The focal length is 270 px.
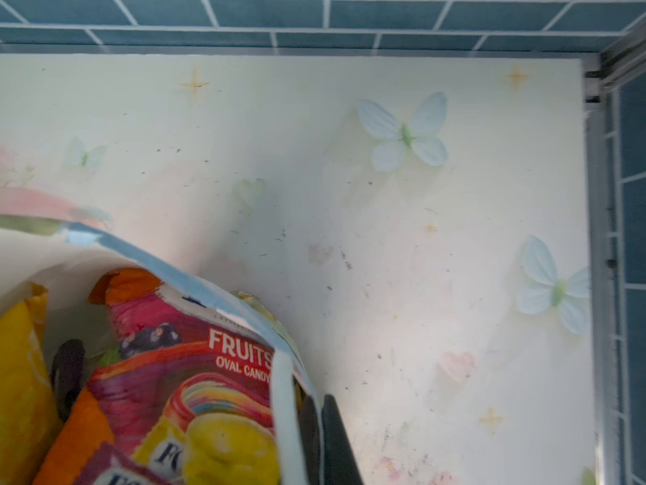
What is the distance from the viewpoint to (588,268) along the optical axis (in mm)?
326

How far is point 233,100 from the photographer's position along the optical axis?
32.5 centimetres

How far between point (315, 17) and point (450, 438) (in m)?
0.465

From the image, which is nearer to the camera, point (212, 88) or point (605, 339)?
point (212, 88)

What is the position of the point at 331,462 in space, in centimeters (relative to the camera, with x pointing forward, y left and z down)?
(6.3, -0.2, 4.9)

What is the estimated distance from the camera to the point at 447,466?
30.2 cm

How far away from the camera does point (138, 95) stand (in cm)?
32.1

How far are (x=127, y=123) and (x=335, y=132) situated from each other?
244mm

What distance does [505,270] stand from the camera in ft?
1.054

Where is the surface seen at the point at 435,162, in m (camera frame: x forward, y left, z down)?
(0.329, -0.132, -0.087)

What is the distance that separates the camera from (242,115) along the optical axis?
324mm

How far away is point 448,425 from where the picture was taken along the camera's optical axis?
0.305 meters

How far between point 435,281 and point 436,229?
0.056 meters

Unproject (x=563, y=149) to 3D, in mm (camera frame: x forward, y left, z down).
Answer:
(337, -286, -103)

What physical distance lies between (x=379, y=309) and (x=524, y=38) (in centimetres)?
35.0

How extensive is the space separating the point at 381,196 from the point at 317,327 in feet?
0.526

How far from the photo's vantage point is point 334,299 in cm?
31.1

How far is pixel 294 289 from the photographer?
1.017 ft

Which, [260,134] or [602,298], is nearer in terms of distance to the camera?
[260,134]

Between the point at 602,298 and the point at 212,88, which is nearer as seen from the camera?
the point at 212,88

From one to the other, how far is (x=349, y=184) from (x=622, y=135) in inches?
14.56
